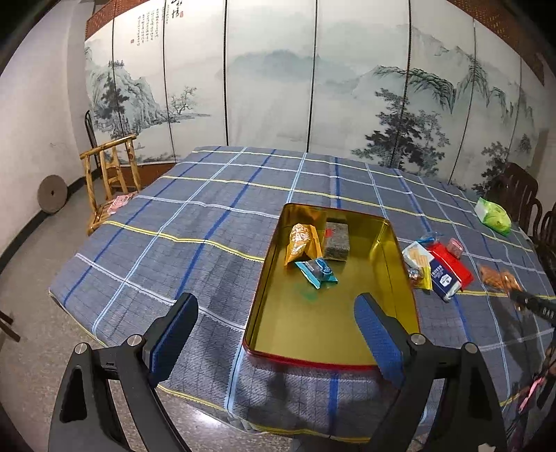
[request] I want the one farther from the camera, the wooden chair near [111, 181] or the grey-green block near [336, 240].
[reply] The wooden chair.
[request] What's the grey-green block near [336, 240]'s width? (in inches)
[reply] About 1.5 in.
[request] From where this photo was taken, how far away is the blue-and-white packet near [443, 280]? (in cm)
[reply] About 25.7 cm.
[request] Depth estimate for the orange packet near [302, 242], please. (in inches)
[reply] About 11.3 in.
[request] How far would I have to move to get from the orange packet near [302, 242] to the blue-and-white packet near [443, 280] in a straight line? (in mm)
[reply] About 238 mm.
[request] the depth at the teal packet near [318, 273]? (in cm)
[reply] About 26.4 cm.
